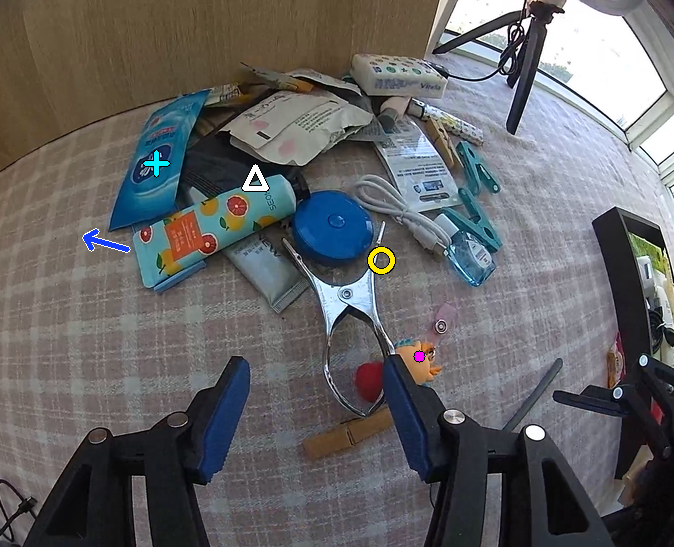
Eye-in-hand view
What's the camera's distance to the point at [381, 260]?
around 7.2 inches

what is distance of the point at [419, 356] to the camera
around 5.9 inches

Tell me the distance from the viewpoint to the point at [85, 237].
around 5.8 inches

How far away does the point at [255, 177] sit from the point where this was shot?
around 6.5 inches

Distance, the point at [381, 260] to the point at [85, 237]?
around 8.3 inches

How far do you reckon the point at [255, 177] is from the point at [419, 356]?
around 5.5 inches

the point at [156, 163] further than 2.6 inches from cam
yes

